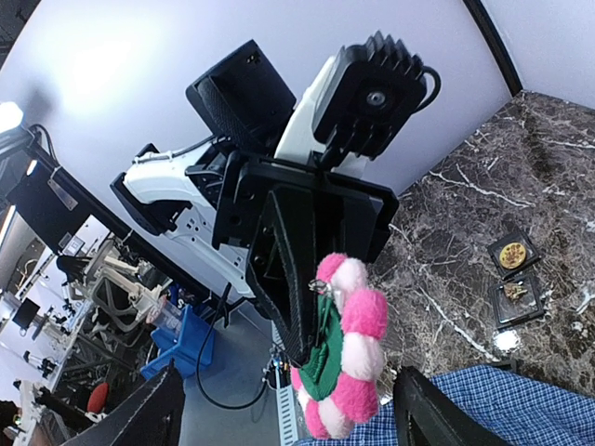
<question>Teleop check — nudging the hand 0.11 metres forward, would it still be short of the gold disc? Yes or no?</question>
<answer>Yes.</answer>
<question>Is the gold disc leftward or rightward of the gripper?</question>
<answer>Right, I think.</answer>
